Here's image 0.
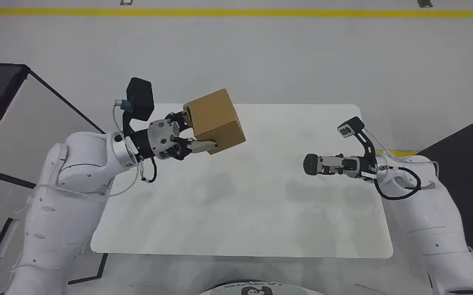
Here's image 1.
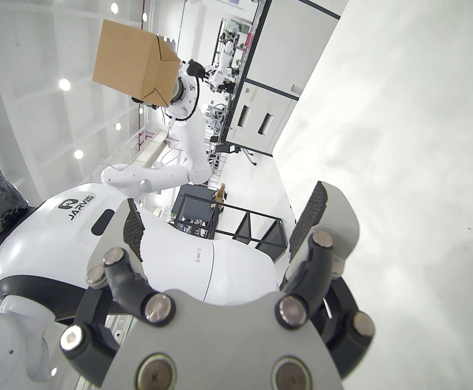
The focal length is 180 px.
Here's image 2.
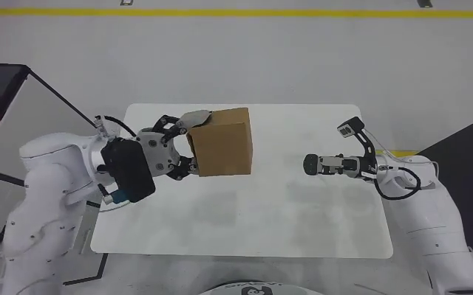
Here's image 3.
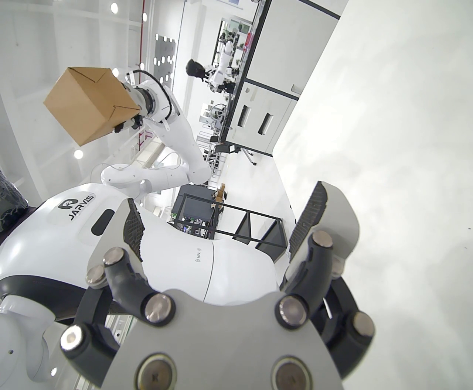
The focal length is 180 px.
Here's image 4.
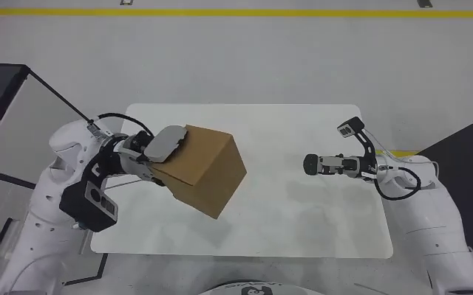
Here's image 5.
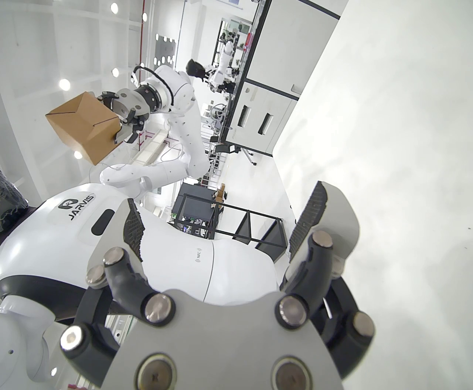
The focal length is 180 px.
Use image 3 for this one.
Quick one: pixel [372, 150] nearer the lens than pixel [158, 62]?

yes

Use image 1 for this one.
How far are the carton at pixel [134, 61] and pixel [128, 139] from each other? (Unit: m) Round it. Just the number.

7.16

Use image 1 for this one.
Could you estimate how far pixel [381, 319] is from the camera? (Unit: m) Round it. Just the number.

0.23

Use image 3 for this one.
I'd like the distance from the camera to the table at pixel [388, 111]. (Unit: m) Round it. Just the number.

0.30

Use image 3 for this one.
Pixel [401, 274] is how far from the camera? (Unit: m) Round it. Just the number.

0.22

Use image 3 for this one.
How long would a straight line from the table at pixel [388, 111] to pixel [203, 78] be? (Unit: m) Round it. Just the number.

2.27

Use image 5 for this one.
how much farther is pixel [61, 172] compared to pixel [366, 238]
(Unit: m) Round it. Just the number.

4.47

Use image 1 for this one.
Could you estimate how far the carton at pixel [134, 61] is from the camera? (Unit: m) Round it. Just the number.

0.22

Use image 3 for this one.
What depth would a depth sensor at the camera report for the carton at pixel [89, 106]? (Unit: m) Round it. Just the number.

0.23

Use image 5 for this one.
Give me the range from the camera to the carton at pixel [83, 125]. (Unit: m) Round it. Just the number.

0.29

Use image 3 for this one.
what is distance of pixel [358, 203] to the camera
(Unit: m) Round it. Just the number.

0.32

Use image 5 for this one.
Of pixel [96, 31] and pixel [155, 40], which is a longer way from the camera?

pixel [155, 40]

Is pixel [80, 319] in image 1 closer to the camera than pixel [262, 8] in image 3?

yes

